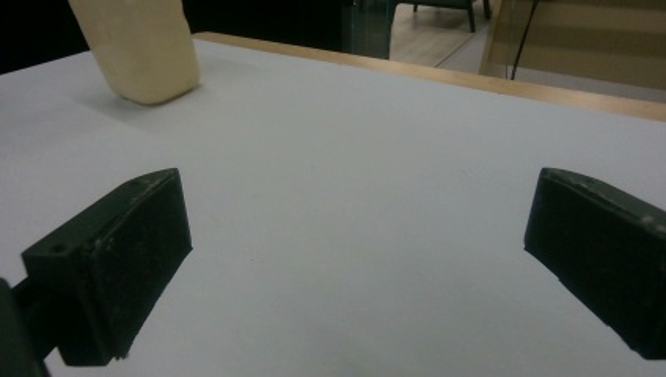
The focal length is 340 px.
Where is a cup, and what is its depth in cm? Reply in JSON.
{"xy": [139, 49], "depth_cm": 33.3}
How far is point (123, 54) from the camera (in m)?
0.331
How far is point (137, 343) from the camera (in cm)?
16.3
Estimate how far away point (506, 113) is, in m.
0.329
